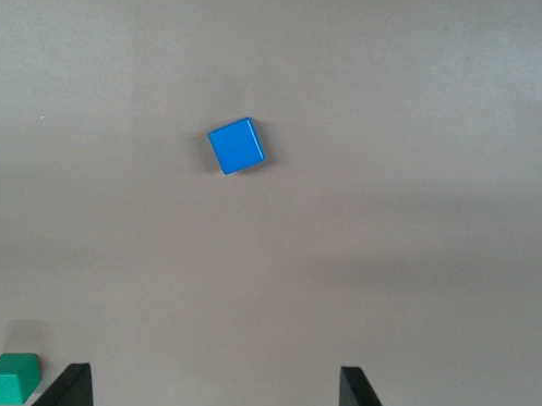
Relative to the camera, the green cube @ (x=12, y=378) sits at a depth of 52 centimetres.
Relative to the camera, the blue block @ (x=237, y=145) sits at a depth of 47 centimetres.
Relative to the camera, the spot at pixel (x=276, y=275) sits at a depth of 55 centimetres.
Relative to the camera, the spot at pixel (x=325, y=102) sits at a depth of 51 centimetres.
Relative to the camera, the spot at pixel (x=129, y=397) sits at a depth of 59 centimetres.
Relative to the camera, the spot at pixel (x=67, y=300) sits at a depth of 55 centimetres.
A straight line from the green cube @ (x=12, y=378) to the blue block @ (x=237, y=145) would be 42 centimetres long.
